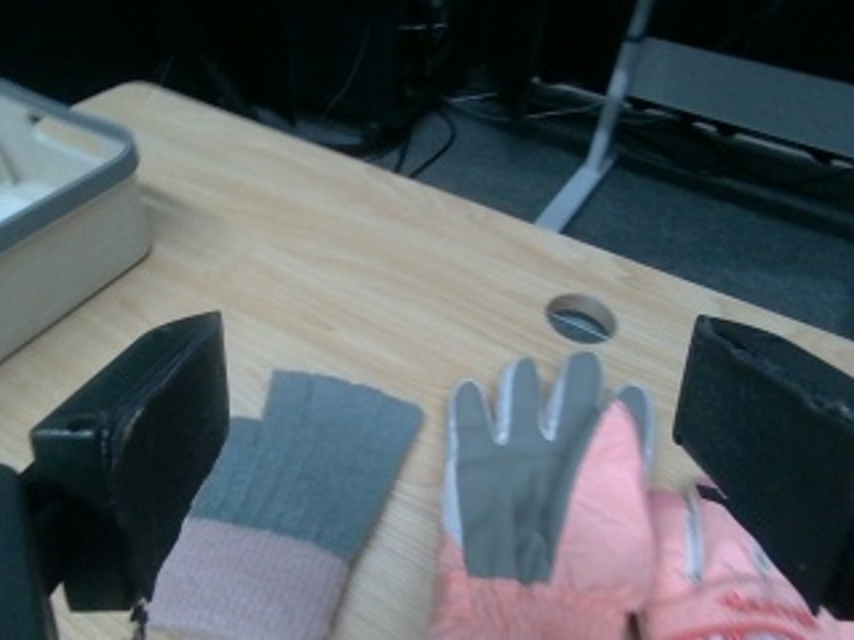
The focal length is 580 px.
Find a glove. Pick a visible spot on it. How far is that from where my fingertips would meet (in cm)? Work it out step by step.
Where the fingertips would meet: pixel (439, 353), depth ≈ 11.2 cm
Glove: pixel (545, 553), depth ≈ 25.1 cm
Ahead = object depth - fingertip depth = 25.1 - 11.2 = 13.9 cm
Right of the fingertips ≈ 5.7 cm
Down from the fingertips ≈ 9.5 cm
Distance = √(ahead² + right² + down²) = √(13.9² + 5.7² + 9.5²) = 17.8 cm
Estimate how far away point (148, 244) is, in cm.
43.0
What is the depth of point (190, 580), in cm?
26.2
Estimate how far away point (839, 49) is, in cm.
125.3
